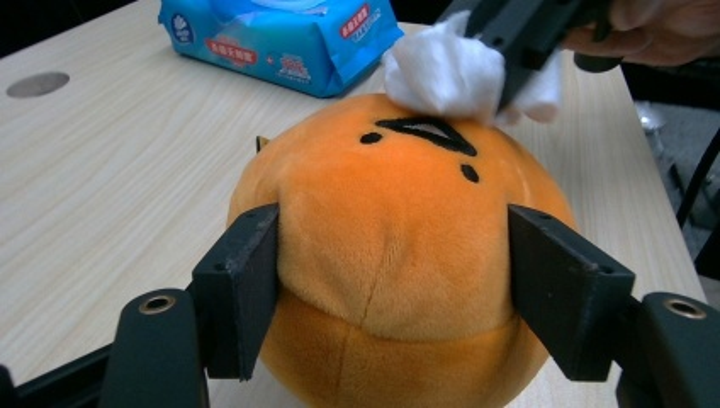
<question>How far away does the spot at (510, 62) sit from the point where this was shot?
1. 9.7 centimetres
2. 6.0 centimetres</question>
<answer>1. 9.7 centimetres</answer>
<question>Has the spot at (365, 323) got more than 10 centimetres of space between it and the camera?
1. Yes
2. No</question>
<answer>2. No</answer>
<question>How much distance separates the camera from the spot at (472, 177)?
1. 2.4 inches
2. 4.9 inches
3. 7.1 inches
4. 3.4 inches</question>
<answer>4. 3.4 inches</answer>
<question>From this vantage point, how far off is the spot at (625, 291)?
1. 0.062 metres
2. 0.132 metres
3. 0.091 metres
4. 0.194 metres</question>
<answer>1. 0.062 metres</answer>
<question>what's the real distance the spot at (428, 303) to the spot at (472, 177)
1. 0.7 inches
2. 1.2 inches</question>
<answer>2. 1.2 inches</answer>
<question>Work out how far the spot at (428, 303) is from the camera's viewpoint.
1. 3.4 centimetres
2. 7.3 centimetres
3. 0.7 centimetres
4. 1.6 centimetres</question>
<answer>2. 7.3 centimetres</answer>
